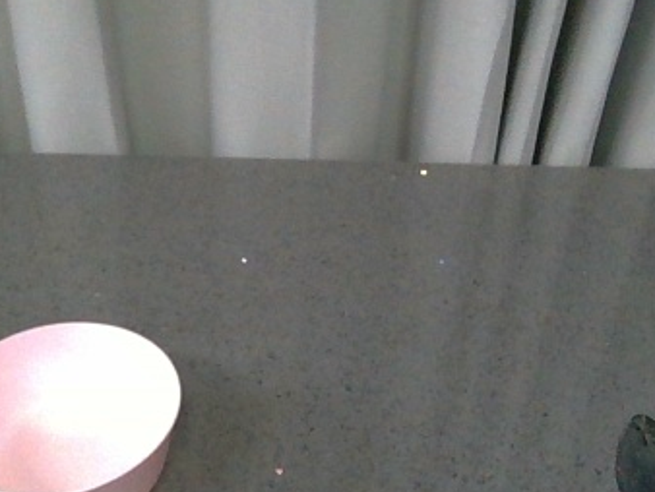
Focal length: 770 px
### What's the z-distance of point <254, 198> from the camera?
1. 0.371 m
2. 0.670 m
2. 0.670 m

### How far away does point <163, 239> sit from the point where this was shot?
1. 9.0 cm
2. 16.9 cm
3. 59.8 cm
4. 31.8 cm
3. 59.8 cm

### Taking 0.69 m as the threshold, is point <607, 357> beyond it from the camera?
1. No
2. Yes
1. No

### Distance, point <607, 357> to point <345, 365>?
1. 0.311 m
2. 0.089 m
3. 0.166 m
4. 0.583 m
3. 0.166 m

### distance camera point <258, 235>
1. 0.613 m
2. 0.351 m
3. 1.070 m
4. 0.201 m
1. 0.613 m

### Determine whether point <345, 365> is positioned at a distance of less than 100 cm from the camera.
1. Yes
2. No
1. Yes

